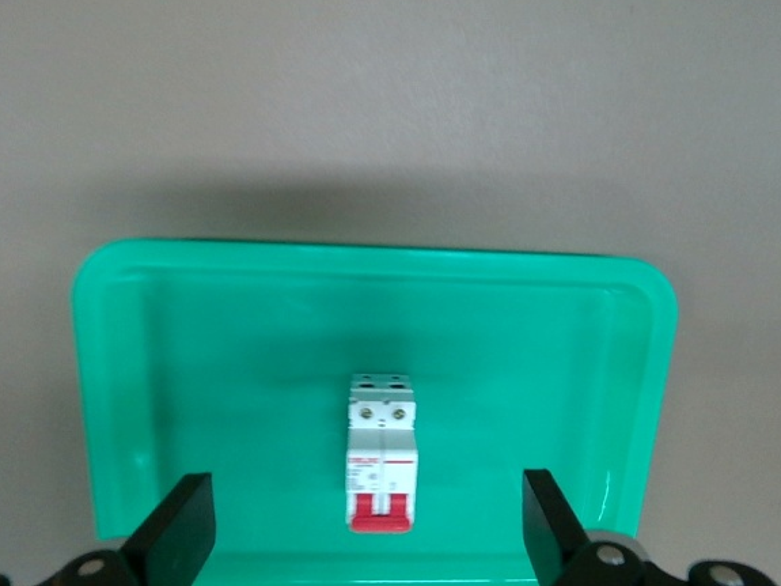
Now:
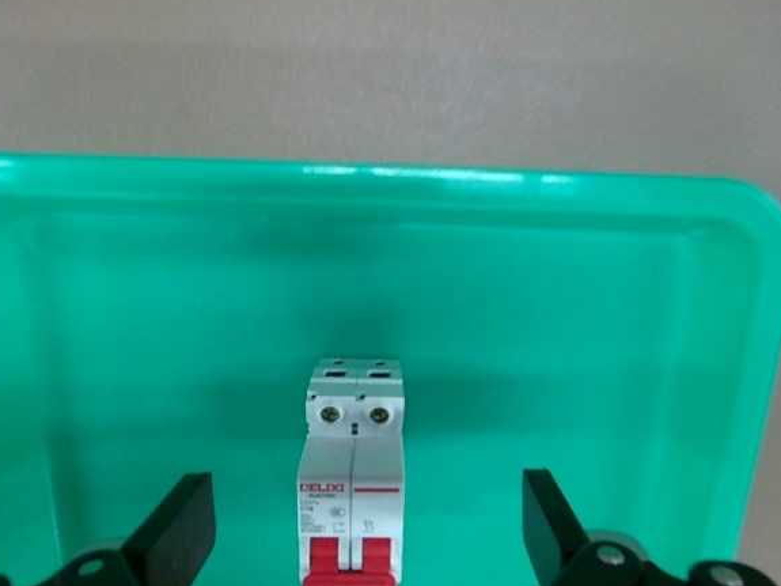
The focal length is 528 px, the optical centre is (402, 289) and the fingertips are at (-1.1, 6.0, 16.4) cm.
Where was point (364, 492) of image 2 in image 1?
[390, 463]
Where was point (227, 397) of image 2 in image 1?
[285, 399]
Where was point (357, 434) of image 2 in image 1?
[385, 426]
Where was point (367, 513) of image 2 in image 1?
[392, 477]
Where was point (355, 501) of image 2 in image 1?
[384, 469]
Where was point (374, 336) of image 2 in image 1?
[391, 358]
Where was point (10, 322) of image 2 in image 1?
[132, 347]
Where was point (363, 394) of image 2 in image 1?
[387, 400]
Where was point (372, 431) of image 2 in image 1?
[394, 424]
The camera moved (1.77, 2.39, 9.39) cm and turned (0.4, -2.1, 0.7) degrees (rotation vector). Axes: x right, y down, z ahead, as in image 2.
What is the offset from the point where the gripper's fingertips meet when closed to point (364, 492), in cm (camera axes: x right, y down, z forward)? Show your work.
Match in image 1: (390, 463)
Lens distortion: small
Corrected for the turn = (390, 463) rotated by (-0.4, 2.1, -0.7) degrees = (412, 467)
Shift in x = 412 - 364 = 48 px
Pixels from centre = 412 - 402 = 10 px
Depth = (focal length × move right - pixels from centre × move ahead) / shift = (528 × 1.77 - 10 × 9.39) / 48 = (934.56 - 93.9) / 48 = 840.66 / 48 = 17.5 cm
Right of the camera = (x - centre x) × depth / focal length = (364 - 402) × 17.5 / 528 = -1.3 cm
Down from the camera = (y - centre y) × depth / focal length = (492 - 289) × 17.5 / 528 = 6.7 cm
Offset = (right, down, depth) - fingertips = (-1.3, 6.7, 17.5) - (-1.1, 6.0, 16.4) = (-0.2, 0.7, 1.1) cm
Between the fingers? maybe
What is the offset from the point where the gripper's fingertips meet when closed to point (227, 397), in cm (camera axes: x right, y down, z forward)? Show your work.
Match in image 1: (285, 399)
Lens distortion: small
Corrected for the turn = (285, 399) rotated by (-0.4, 2.1, -0.7) degrees = (306, 403)
Shift in x = 306 - 227 = 79 px
Pixels from centre = 306 - 402 = -96 px
Depth = (focal length × move right - pixels from centre × move ahead) / shift = (528 × 1.77 - (-96) × 9.39) / 79 = (934.56 - (-901.44)) / 79 = 1836 / 79 = 23.2 cm
Right of the camera = (x - centre x) × depth / focal length = (227 - 402) × 23.2 / 528 = -7.7 cm
Down from the camera = (y - centre y) × depth / focal length = (397 - 289) × 23.2 / 528 = 4.7 cm
Offset = (right, down, depth) - fingertips = (-7.7, 4.7, 23.2) - (-1.1, 6.0, 16.4) = (-6.6, -1.3, 6.8) cm
Between the fingers? no
